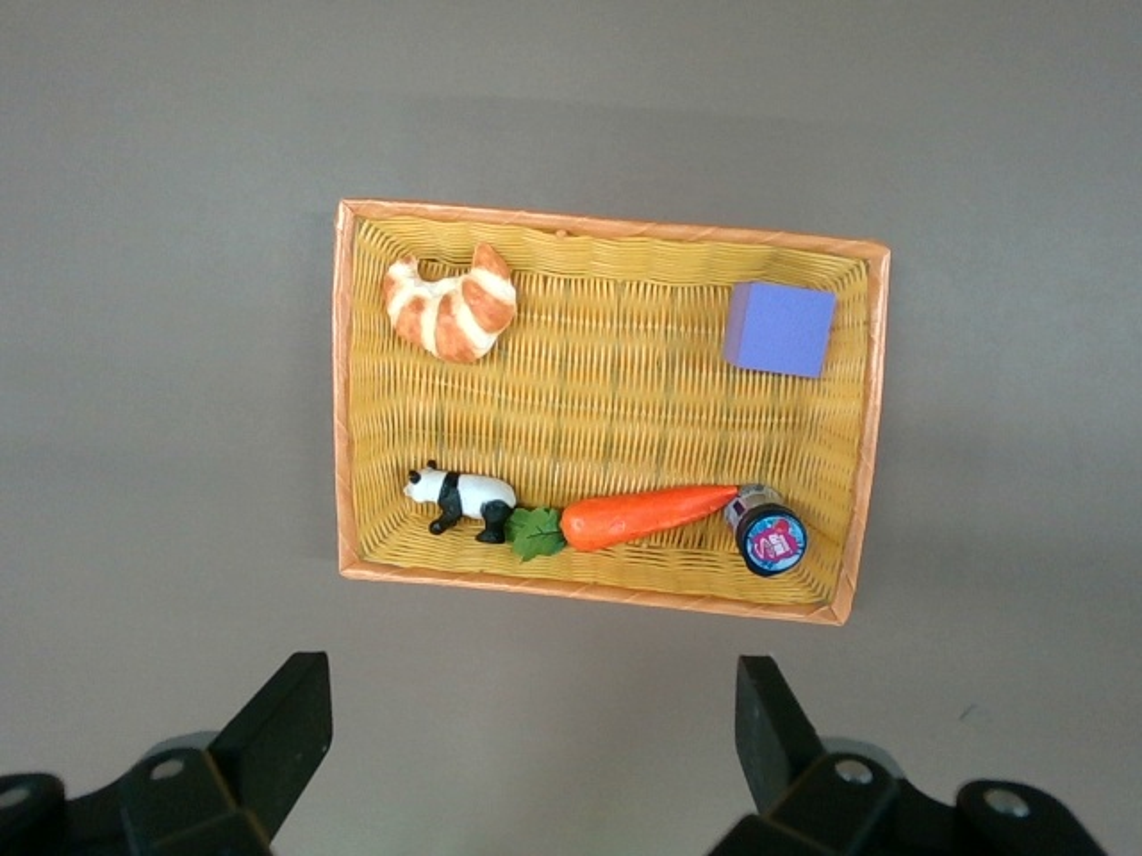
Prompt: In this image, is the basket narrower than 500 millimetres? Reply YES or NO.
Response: YES.

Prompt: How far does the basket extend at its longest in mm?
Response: The span of the basket along its longest direction is 401 millimetres.

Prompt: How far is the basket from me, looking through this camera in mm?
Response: The basket sits 564 millimetres from the camera.

